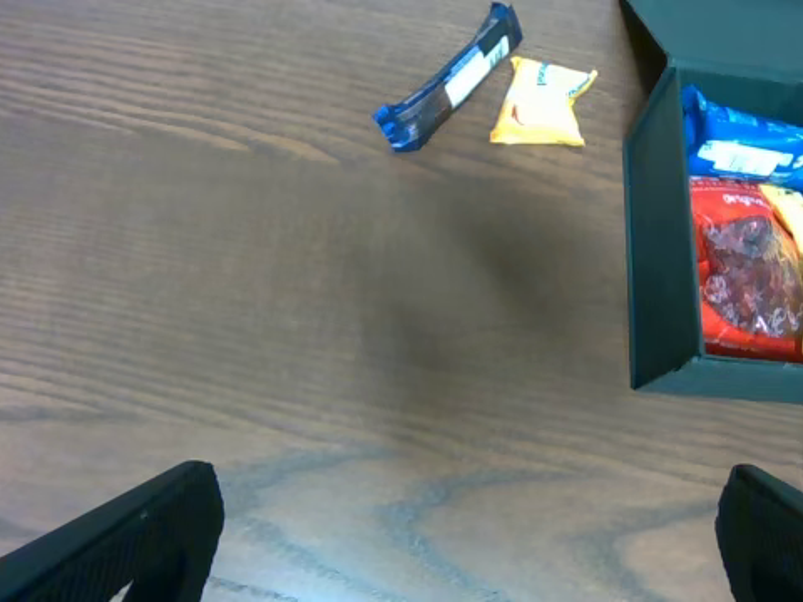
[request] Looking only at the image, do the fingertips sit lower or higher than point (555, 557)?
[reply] higher
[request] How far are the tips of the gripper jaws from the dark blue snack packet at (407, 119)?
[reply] 30.3 centimetres
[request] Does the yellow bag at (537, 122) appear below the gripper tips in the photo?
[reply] no
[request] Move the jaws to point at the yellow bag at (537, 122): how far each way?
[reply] right: 4.8 centimetres / up: 2.0 centimetres
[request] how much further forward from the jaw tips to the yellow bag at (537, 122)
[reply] 31.0 centimetres
